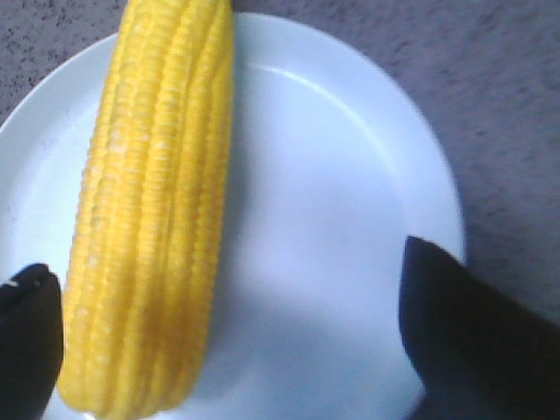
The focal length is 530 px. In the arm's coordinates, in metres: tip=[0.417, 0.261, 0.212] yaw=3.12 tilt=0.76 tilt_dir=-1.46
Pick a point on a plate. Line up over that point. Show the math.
Plate: at (340, 171)
Spot straight below the gripper: (268, 328)
Error right in the image ~ 0.033 m
Error up in the image ~ 0.058 m
Image right, in the arm's axes = (cos(yaw), sin(yaw)) = (cos(3.12), sin(3.12)) = (-1.000, 0.022)
Image up, in the arm's axes = (-sin(yaw), cos(yaw)) = (-0.022, -1.000)
Move = error right * image right + error up * image up = 0.033 * (-1.000, 0.022) + 0.058 * (-0.022, -1.000) = (-0.034, -0.057) m
New position = tip + move = (0.417, 0.261) + (-0.034, -0.057) = (0.383, 0.204) m
Length of the move = sqrt((-0.034)**2 + (-0.057)**2) = 0.066 m
Lined up before the move (within 0.02 m)? 0.066 >= 0.02, so no
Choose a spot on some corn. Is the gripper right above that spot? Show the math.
Corn: at (149, 219)
Spot straight below the gripper: (268, 328)
Error right in the image ~ -0.030 m
Error up in the image ~ 0.029 m
Image right, in the arm's axes = (cos(yaw), sin(yaw)) = (cos(3.12), sin(3.12)) = (-1.000, 0.022)
Image up, in the arm's axes = (-sin(yaw), cos(yaw)) = (-0.022, -1.000)
Move = error right * image right + error up * image up = -0.030 * (-1.000, 0.022) + 0.029 * (-0.022, -1.000) = (0.029, -0.030) m
New position = tip + move = (0.417, 0.261) + (0.029, -0.030) = (0.446, 0.231) m
Length of the move = sqrt(0.029**2 + (-0.030)**2) = 0.042 m
Lined up (within 0.02 m)? 0.042 >= 0.02, so no
